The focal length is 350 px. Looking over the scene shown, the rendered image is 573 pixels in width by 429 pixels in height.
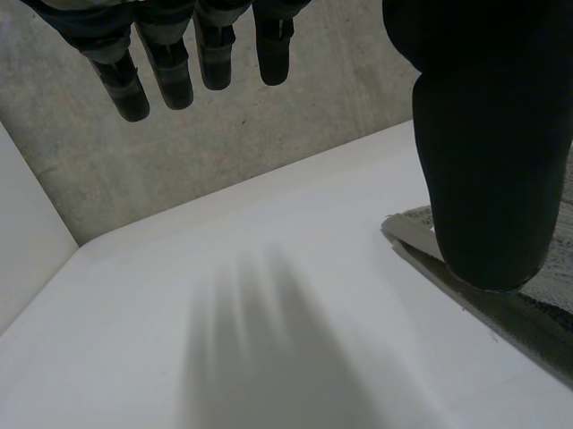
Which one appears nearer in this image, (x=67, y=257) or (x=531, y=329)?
(x=531, y=329)

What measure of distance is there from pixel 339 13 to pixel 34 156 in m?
0.566

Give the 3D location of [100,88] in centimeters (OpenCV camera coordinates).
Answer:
(-30.2, -21.0, 56.3)

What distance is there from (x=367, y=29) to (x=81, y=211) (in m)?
0.598

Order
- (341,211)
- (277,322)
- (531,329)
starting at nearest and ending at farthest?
(531,329) → (277,322) → (341,211)

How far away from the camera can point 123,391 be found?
23.0 cm

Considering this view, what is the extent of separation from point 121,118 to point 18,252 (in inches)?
10.12

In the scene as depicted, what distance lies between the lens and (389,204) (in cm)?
35.4

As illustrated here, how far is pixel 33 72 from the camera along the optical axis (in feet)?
1.769

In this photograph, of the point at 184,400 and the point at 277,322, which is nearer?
the point at 184,400

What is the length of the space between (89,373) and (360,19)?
63.7cm

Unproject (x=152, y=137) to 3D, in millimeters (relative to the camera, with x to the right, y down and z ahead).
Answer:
(-232, -139, 602)

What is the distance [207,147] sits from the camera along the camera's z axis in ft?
2.053

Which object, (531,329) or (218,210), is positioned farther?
(218,210)

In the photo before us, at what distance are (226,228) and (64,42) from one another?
396 millimetres

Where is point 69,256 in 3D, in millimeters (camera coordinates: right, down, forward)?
(-360, 65, 576)

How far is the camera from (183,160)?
625 millimetres

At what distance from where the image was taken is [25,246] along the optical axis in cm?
48.6

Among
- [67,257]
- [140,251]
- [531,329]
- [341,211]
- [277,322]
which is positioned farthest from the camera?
[67,257]

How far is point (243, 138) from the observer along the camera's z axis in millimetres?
633

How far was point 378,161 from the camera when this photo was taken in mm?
506

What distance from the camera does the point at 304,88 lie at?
625 millimetres

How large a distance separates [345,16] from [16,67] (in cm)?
53.0
